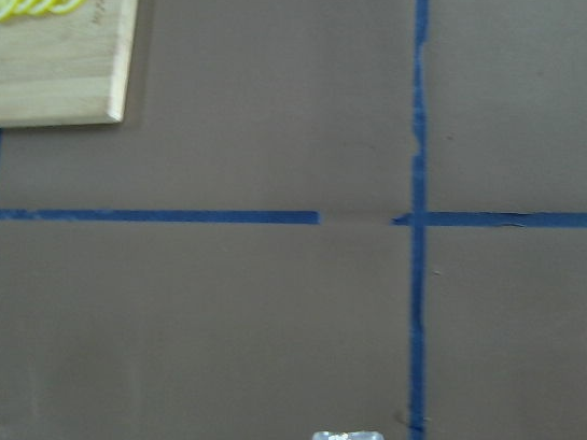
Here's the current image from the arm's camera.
By my estimate, point <196, 228> is 40.0 centimeters from the camera.
The image puts point <289, 278> at a depth of 36.9 centimeters.
The distance separating point <66, 148> and point <497, 285> is roughly 38.0 centimeters.
From the lens, point <193, 168> is about 41.0 centimeters away.
